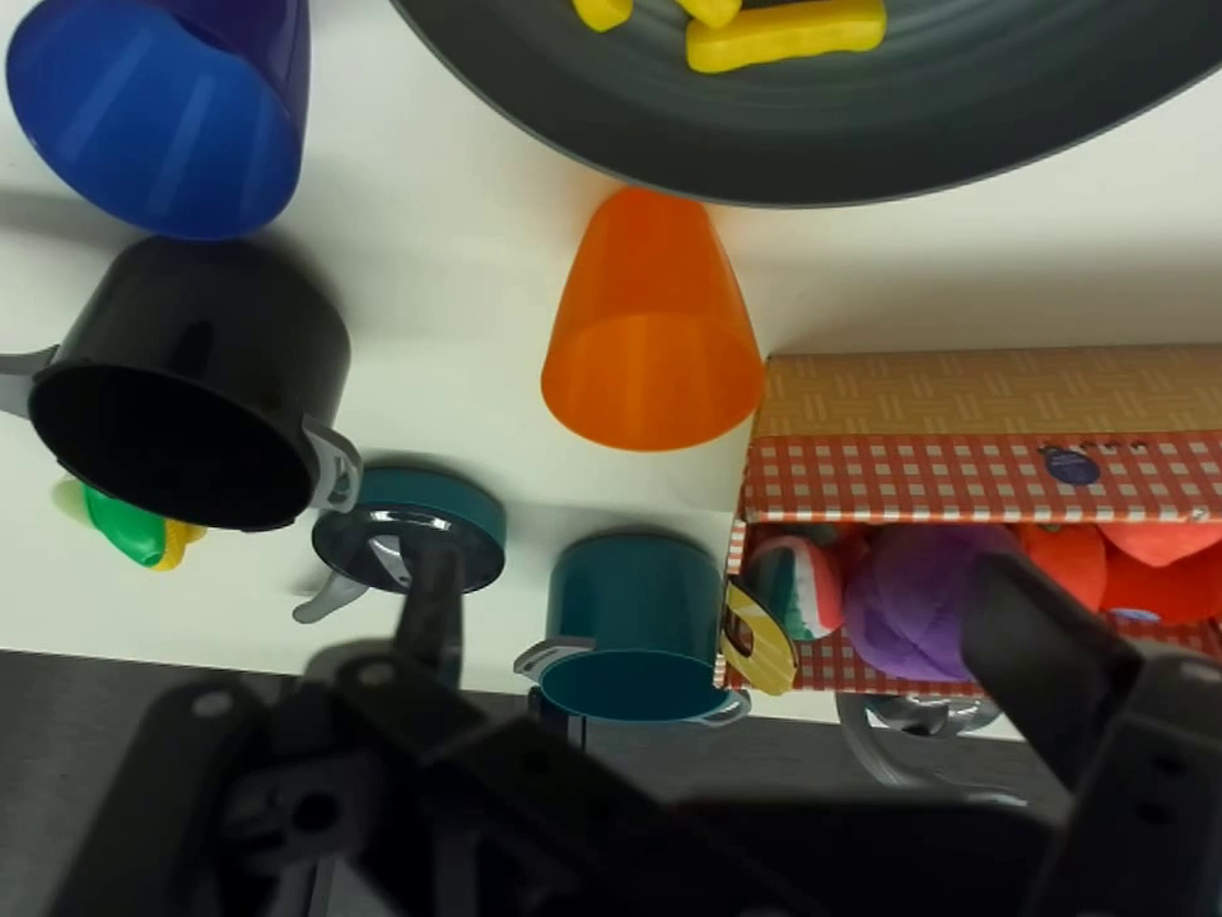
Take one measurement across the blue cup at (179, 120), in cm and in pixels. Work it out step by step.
Real span ≈ 7.8 cm
Edges: (18, 120), (304, 120)
Apparent span = 304 - 18 = 286 px
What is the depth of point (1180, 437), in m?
0.360
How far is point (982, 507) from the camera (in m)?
0.345
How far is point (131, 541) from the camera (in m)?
0.497
